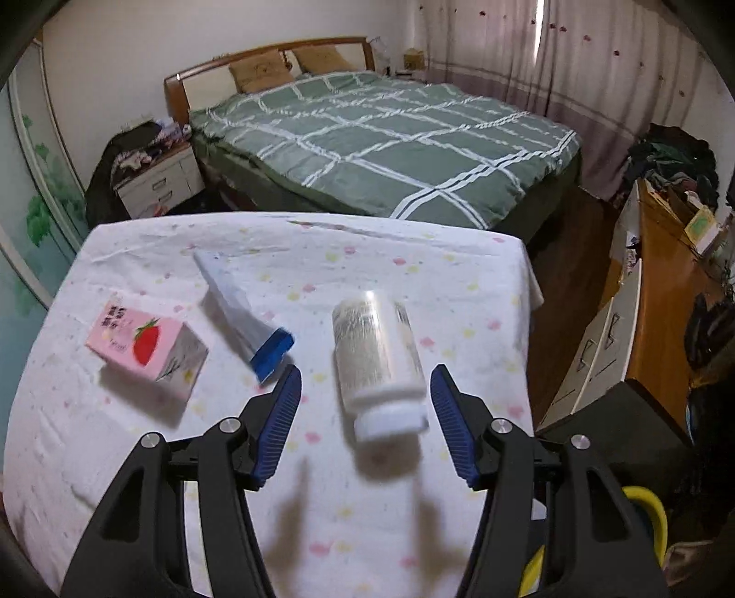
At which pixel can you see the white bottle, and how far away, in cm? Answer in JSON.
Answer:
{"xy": [376, 363], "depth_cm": 14.0}

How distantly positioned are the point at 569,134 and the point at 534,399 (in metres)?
1.501

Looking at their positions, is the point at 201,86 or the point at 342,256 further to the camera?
the point at 201,86

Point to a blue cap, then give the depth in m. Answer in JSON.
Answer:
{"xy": [272, 356], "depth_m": 0.178}

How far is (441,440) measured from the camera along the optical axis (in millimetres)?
150

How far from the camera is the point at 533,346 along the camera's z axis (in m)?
1.035

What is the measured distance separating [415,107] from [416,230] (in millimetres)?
1372

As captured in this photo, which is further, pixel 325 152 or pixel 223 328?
pixel 325 152

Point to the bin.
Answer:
(652, 511)

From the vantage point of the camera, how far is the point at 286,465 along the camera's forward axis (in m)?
0.144

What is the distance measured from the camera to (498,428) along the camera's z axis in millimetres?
70

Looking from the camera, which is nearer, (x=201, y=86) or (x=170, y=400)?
(x=170, y=400)

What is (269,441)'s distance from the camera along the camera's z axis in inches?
2.91

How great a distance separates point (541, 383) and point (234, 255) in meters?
1.121

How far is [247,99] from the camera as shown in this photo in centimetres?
140.1

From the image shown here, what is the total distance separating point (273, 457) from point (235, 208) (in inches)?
57.92

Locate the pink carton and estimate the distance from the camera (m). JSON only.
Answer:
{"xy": [147, 352], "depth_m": 0.148}

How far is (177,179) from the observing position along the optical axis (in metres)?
1.417

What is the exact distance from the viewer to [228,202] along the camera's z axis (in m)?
1.356

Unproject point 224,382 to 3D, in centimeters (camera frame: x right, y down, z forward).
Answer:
(-10.0, 5.8, 17.7)

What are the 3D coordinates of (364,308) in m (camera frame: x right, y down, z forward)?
(0.000, 0.005, 0.159)
